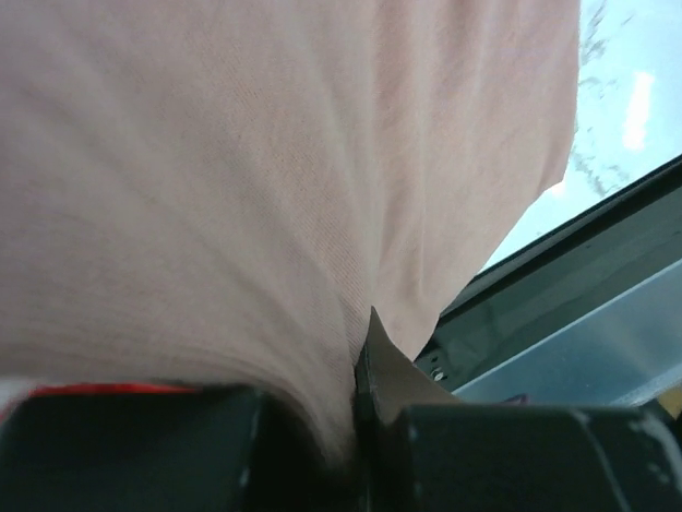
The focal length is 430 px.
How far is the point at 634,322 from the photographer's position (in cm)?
47.2

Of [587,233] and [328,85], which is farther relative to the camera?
[587,233]

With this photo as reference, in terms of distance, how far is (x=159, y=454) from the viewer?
3.1cm

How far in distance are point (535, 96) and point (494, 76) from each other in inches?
1.39

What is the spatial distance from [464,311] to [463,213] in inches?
5.29

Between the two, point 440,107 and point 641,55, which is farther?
point 641,55

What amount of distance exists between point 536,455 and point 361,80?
0.552 ft

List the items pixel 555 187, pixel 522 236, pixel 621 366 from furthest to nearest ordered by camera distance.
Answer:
1. pixel 621 366
2. pixel 522 236
3. pixel 555 187

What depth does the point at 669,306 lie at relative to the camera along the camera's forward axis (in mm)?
476

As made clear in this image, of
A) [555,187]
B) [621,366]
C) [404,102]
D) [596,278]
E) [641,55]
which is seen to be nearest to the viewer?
[404,102]

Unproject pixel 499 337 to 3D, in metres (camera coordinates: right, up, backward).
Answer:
(0.146, -0.075, -0.390)

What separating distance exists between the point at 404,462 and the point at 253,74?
14.8 centimetres

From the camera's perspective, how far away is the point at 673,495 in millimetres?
29

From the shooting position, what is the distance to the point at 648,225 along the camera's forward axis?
0.351 meters

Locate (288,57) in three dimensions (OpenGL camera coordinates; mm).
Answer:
(-19, 72, -155)

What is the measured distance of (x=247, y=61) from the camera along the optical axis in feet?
0.493

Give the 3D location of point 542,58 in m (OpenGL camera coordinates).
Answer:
(0.104, 0.101, -0.217)

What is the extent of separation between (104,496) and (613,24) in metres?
0.283

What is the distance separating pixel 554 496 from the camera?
0.029 metres

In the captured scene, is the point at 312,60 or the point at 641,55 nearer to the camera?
the point at 312,60

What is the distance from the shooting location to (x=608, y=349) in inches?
19.74

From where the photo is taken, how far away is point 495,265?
322 millimetres

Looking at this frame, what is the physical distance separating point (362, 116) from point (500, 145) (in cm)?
9.1
